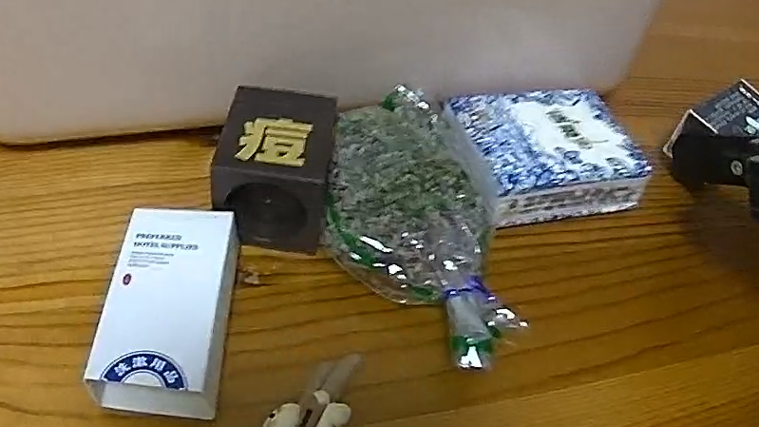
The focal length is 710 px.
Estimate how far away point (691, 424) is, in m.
0.186
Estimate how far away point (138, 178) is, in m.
0.235
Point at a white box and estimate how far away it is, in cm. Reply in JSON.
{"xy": [156, 353], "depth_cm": 17.7}
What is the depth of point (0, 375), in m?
0.187
